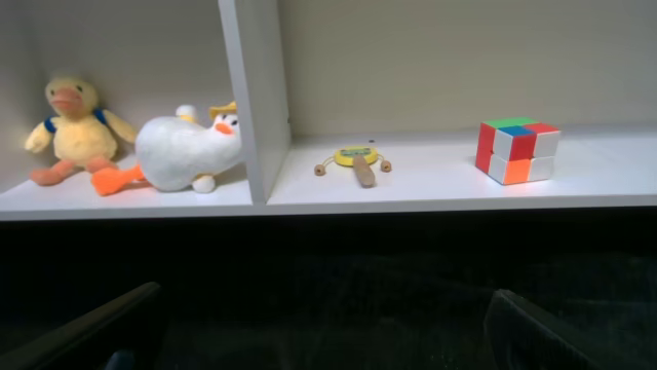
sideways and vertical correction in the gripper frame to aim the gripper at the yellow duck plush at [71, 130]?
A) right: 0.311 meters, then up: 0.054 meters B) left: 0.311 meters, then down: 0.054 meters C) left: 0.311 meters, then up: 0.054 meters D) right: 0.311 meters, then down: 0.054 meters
B

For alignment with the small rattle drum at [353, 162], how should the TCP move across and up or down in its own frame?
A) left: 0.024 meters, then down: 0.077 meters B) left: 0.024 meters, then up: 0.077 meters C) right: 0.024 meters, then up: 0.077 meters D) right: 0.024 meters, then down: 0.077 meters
D

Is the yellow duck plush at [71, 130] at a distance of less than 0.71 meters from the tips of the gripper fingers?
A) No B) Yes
B

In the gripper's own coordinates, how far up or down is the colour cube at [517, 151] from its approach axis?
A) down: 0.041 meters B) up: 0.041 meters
A

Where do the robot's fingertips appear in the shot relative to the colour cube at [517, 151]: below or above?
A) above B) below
B

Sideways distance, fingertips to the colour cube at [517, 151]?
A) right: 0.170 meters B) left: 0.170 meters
A

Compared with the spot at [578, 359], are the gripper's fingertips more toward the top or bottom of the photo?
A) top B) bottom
A

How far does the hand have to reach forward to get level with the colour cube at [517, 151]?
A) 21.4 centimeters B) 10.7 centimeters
A

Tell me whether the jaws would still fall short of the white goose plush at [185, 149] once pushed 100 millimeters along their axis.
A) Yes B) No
A

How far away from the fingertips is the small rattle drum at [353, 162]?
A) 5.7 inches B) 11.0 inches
B

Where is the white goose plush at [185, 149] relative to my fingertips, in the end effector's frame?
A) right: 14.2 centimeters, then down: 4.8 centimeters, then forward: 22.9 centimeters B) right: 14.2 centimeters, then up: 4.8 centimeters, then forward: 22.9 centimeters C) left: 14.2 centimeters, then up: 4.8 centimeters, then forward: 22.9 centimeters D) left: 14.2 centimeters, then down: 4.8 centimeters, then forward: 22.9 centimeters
D

